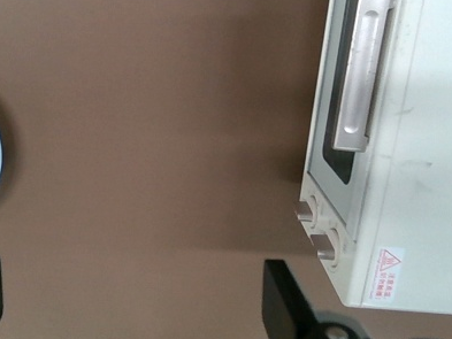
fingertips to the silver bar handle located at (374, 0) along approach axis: 20.1 cm.
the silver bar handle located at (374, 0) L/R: Right.
